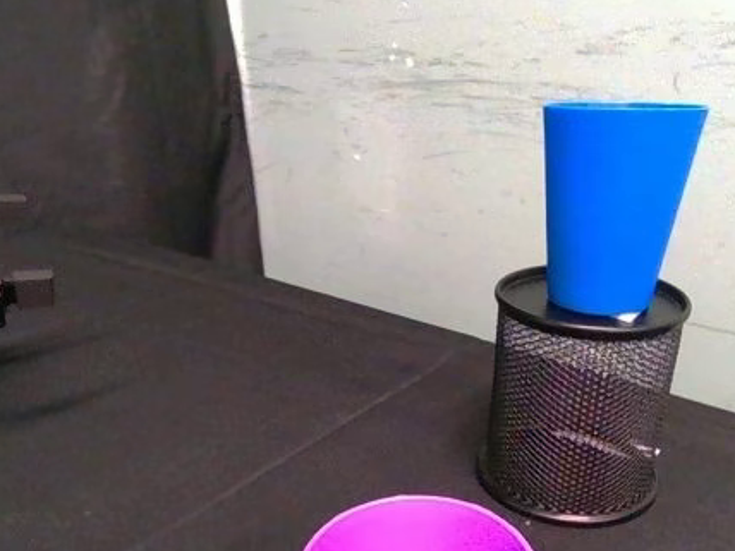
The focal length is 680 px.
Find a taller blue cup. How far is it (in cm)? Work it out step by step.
Location: (617, 158)
Endpoints: (625, 103), (625, 313)
Size in pixels = 313 − 103 = 210 px
True size ≈ 8.4 cm
Distance from the camera = focal length × true size / size in pixels = 680 × 8.4 / 210 = 27.2 cm
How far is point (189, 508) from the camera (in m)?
0.323
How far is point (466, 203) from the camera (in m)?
0.804
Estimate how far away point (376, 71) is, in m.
0.826
